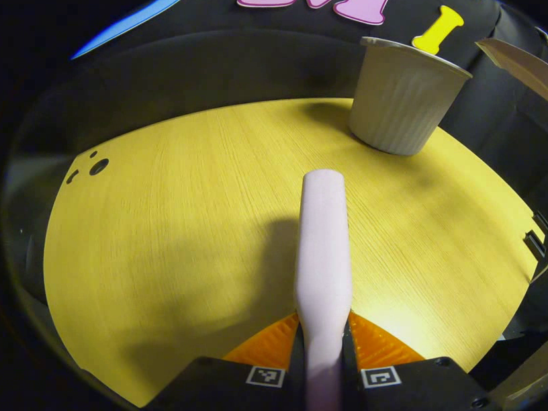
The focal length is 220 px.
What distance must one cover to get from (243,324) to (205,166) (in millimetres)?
248

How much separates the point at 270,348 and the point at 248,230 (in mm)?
164

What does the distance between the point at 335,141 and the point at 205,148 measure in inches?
8.89

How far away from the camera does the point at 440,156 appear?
1.131ft

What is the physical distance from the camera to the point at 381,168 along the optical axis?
1.010 ft

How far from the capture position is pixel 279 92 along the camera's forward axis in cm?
44.6

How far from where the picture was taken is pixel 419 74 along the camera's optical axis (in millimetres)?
184

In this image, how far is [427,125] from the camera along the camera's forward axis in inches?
10.02

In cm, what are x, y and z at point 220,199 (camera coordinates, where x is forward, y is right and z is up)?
(27.3, -7.0, 1.0)

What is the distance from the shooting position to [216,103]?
42.6cm

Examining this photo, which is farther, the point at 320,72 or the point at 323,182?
the point at 320,72

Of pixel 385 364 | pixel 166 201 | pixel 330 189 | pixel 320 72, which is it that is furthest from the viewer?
pixel 320 72

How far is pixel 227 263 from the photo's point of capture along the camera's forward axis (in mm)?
216

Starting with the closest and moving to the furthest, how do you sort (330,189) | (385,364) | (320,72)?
(385,364)
(330,189)
(320,72)

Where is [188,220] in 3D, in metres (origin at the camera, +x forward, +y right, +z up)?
(0.251, -0.107, -0.019)

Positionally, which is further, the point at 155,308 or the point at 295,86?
the point at 295,86

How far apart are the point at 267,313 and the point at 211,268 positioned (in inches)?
3.10

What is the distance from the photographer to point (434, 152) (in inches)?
13.76

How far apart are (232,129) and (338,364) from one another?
40.6cm

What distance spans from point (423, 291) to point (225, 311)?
0.213 metres

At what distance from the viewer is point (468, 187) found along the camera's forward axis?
288 millimetres

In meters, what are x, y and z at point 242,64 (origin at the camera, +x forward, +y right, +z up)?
(0.352, -0.086, 0.325)

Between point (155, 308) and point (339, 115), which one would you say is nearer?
point (155, 308)
